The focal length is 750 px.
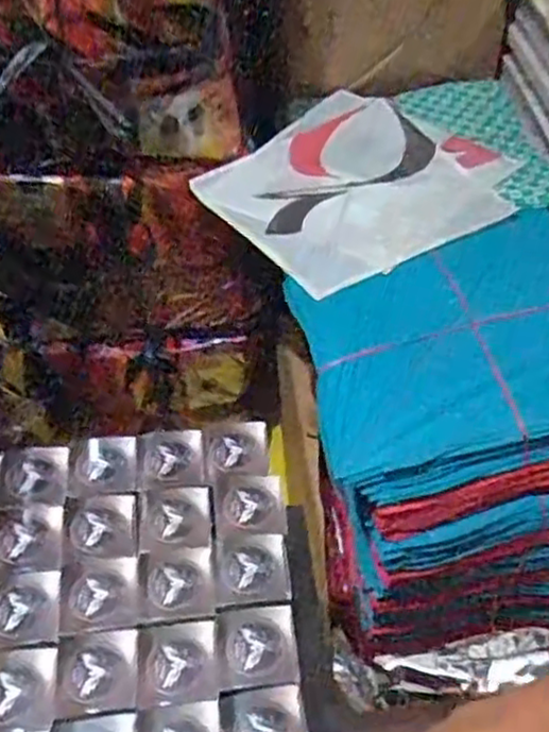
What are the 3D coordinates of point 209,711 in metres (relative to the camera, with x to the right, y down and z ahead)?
(-0.046, 0.246, 0.521)

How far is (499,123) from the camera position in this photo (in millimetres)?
1118

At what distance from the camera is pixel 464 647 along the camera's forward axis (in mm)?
1024

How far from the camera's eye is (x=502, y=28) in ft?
4.155

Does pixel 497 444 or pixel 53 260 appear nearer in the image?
pixel 497 444

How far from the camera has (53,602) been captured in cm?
57.5

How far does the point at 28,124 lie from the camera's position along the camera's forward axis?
109.0 cm

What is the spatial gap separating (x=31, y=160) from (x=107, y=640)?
0.814 metres

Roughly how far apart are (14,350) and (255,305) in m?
0.491

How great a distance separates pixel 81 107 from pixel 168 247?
28.7cm

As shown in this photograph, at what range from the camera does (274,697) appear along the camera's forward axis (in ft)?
1.727

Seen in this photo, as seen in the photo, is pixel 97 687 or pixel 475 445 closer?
pixel 97 687

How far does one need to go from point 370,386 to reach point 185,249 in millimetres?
556

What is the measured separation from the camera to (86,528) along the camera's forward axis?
2.013 ft

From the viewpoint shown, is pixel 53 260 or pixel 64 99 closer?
pixel 64 99

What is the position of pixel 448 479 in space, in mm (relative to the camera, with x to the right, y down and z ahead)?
(183, 119, 773)

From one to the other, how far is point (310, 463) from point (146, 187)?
1.892 ft

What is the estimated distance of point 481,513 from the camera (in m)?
0.802

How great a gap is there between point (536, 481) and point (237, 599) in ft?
1.267

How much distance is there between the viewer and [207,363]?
1.466m

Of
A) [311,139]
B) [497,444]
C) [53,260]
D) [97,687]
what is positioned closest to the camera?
[97,687]

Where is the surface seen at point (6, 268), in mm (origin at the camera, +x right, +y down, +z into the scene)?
(-468, -170, 1331)

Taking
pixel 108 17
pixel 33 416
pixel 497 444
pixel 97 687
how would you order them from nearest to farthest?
pixel 97 687
pixel 497 444
pixel 108 17
pixel 33 416
